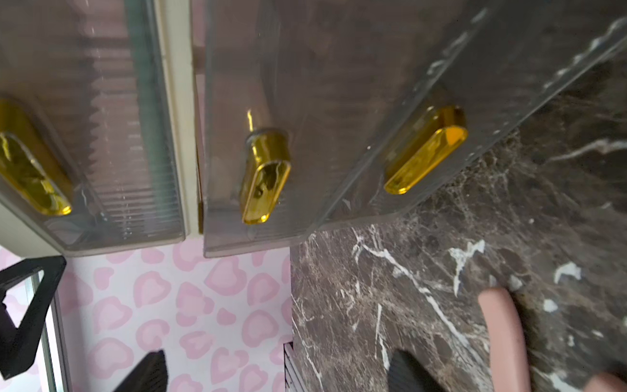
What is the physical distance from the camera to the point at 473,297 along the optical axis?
20.8 cm

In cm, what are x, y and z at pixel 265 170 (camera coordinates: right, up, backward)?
(-1.7, 0.8, -10.7)

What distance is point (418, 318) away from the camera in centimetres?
25.8

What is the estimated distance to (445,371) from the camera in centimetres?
23.7

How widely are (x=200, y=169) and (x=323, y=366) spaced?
0.402 m

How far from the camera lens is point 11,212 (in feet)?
0.373

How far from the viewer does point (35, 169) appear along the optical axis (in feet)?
0.294

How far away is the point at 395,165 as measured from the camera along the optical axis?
0.148m

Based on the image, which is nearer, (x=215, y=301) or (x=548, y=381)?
(x=548, y=381)

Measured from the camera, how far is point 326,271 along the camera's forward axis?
0.417 m

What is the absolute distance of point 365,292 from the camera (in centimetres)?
32.8

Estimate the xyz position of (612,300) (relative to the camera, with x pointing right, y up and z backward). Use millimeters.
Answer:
(118, -38, -145)

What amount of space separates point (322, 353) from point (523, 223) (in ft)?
1.142

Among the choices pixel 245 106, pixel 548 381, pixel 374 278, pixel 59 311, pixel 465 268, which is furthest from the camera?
pixel 59 311

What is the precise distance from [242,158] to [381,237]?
0.206 m

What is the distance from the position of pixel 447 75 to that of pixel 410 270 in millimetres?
179

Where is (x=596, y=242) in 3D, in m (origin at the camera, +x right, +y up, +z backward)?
(0.114, -0.017, -0.148)

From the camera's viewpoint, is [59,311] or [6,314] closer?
[6,314]

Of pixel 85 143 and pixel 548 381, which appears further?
pixel 548 381

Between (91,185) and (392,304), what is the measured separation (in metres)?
0.246

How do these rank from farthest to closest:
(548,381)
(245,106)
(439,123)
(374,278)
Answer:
(374,278) → (548,381) → (439,123) → (245,106)

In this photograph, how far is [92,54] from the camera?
0.071 meters

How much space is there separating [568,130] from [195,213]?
0.170m
